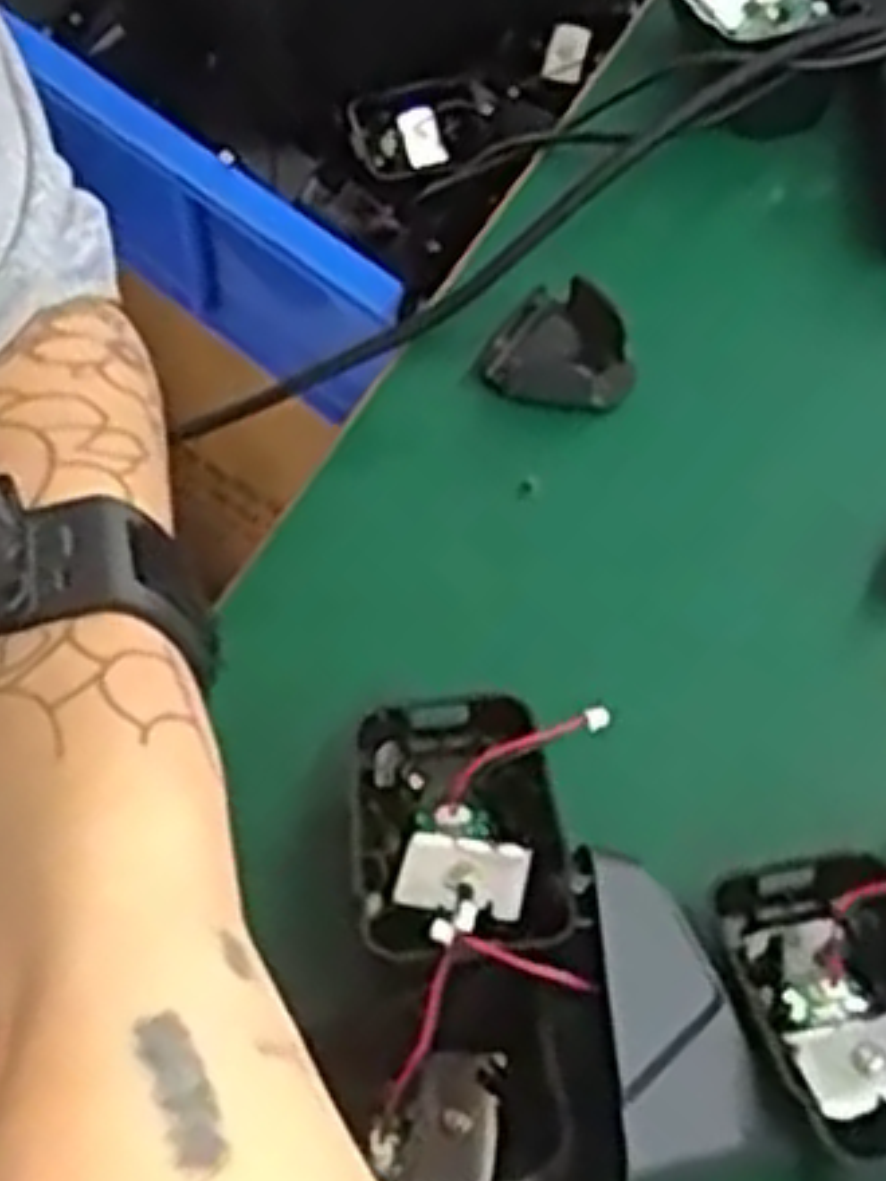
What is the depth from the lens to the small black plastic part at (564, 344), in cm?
45.3
